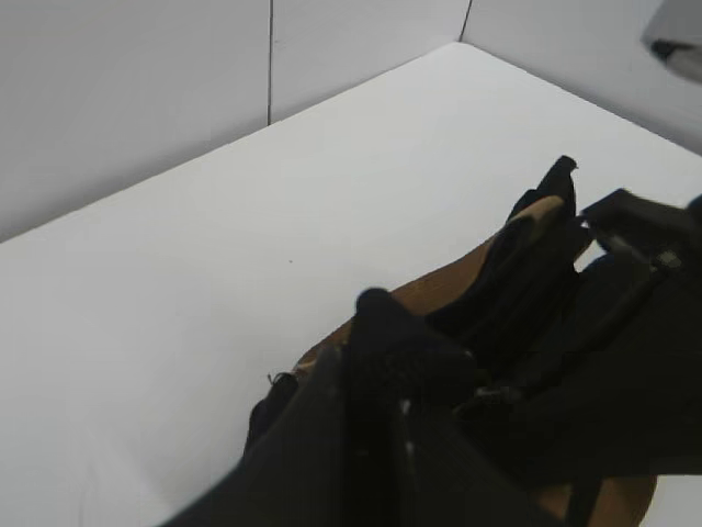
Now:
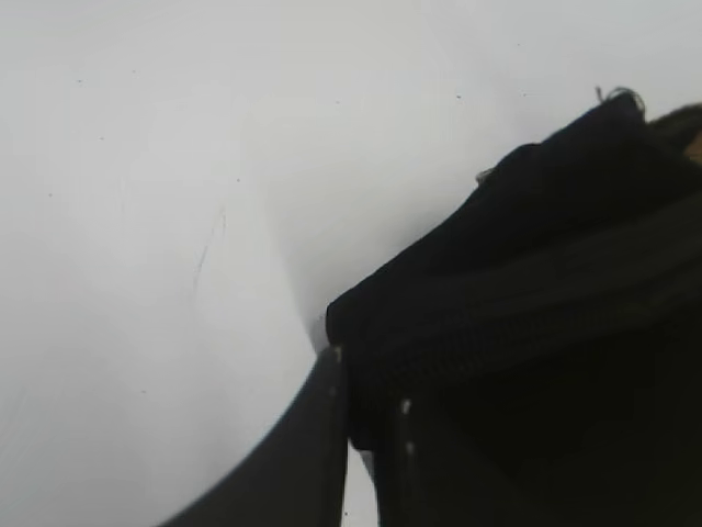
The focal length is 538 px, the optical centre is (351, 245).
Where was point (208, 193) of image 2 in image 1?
[69, 449]
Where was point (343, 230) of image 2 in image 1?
[209, 431]
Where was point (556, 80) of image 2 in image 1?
[359, 218]
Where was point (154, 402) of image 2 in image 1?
out of view
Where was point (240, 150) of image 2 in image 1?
[91, 392]
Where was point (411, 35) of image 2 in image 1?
[227, 221]
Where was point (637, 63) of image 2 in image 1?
[419, 180]
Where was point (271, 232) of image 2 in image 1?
[139, 463]
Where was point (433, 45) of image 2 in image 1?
[248, 223]
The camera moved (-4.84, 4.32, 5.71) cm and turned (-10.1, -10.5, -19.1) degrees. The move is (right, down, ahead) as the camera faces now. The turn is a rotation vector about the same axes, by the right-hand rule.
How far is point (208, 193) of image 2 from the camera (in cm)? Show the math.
Same point in image 1: (69, 449)
Lens distortion: small
With the camera's turn undone = (69, 449) rotated by (10.1, 10.5, 19.1) degrees = (161, 261)
Shift in y = 261 - 193 = 68 px
Pixels from centre = 261 - 245 = 16 px
Depth = (focal length × move down - pixels from centre × move ahead) / shift = (538 × 4.32 - 16 × 5.71) / 68 = (2324.16 - 91.36) / 68 = 2232.8 / 68 = 32.8 cm
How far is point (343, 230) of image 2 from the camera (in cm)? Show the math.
Same point in image 1: (209, 431)
Lens distortion: small
With the camera's turn undone = (209, 431) rotated by (10.1, 10.5, 19.1) degrees = (279, 290)
Shift in x = 279 - 343 = -64 px
Pixels from centre = 279 - 351 = -72 px
Depth = (focal length × move right - pixels from centre × move ahead) / shift = (538 × (-4.84) - (-72) × 5.71) / (-64) = (-2603.92 - (-411.12)) / (-64) = -2192.8 / (-64) = 34.3 cm
